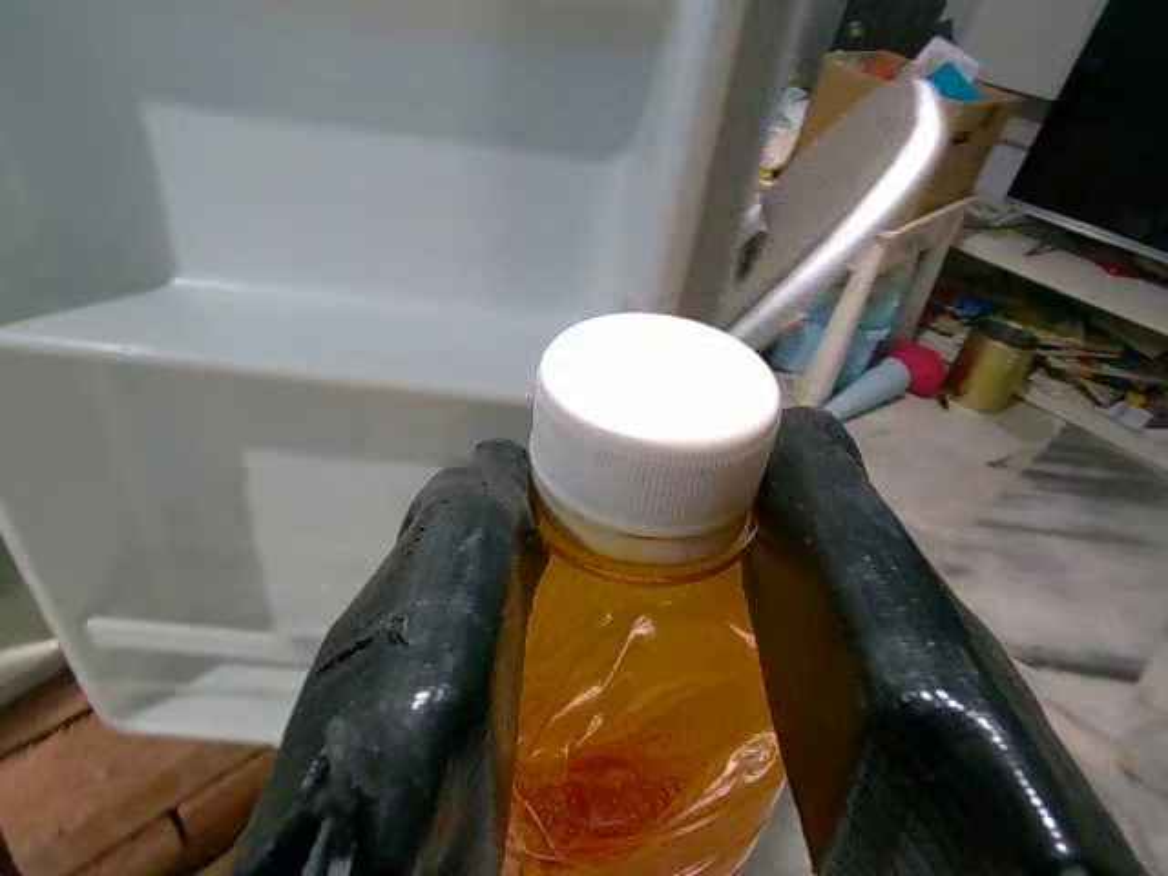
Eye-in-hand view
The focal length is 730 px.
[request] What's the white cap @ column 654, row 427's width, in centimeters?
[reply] Probably around 2.6cm.
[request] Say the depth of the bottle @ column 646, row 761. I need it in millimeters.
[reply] Looks like 106mm.
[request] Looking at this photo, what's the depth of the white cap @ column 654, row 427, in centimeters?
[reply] That's 7.3cm.
